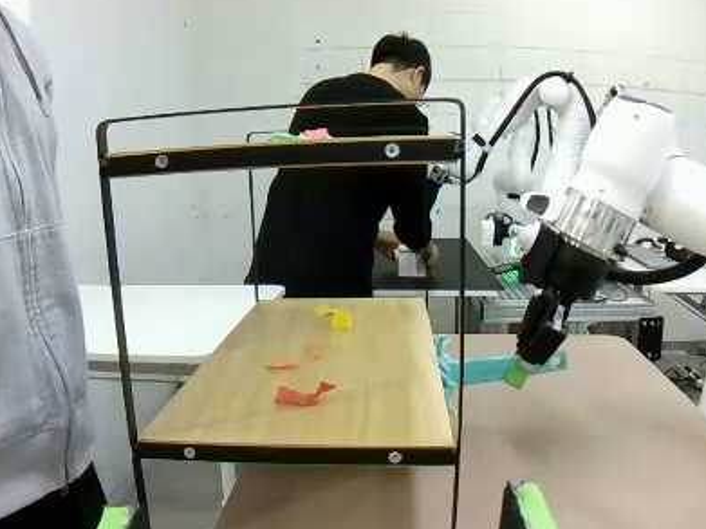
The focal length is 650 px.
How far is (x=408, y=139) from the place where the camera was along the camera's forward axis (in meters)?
0.34

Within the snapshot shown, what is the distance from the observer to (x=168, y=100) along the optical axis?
10.525ft

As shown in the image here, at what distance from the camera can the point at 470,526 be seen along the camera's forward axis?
22.23 inches

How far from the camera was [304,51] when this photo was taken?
3.58 meters

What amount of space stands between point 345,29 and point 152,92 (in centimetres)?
119.8

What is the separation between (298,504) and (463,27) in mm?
3393

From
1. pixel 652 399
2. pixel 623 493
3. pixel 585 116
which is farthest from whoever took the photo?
pixel 585 116

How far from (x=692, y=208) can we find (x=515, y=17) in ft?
10.50

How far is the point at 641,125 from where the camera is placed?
0.65m

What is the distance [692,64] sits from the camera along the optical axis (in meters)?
3.49

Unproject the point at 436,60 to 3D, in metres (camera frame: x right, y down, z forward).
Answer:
(0.485, -1.149, 3.572)

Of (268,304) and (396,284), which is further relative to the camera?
(396,284)

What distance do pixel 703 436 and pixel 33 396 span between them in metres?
0.77

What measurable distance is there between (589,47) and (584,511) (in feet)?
11.44

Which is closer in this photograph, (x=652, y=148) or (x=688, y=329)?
(x=652, y=148)

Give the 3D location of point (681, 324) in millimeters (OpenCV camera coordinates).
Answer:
(1998, 322, 3622)

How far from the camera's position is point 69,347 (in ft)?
2.04

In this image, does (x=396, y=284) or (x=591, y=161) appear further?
(x=396, y=284)

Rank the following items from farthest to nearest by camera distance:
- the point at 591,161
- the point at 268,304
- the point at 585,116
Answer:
the point at 585,116
the point at 268,304
the point at 591,161

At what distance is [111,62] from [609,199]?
2.33m

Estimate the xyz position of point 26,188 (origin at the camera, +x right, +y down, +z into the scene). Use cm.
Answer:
(-31.2, -7.8, 57.5)

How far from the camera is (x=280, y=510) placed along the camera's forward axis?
0.60 meters

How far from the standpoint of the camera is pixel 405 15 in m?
3.53
